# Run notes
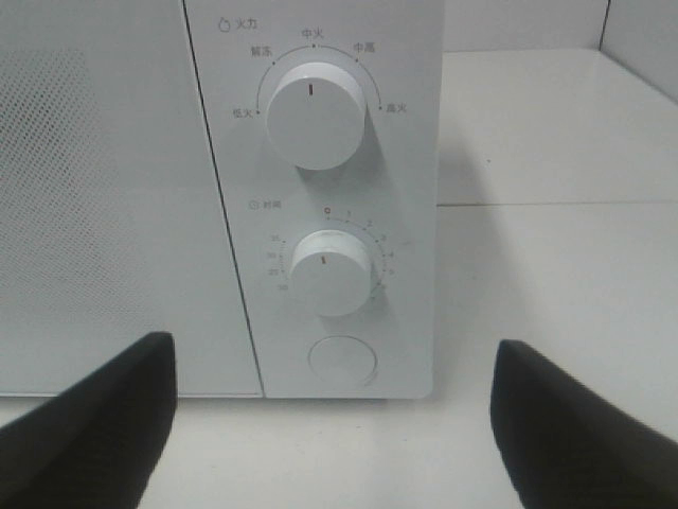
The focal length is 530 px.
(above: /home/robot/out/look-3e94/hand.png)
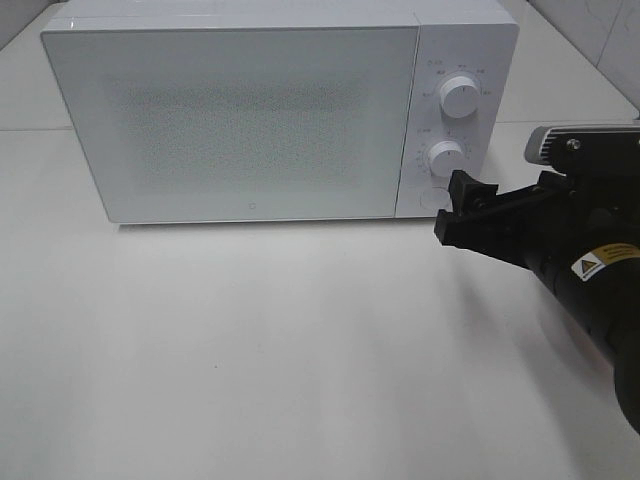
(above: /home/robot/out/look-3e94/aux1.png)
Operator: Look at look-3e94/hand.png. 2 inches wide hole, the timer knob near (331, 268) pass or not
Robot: Yes
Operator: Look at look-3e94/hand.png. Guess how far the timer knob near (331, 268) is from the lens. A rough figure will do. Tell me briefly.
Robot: Approximately 9 inches.
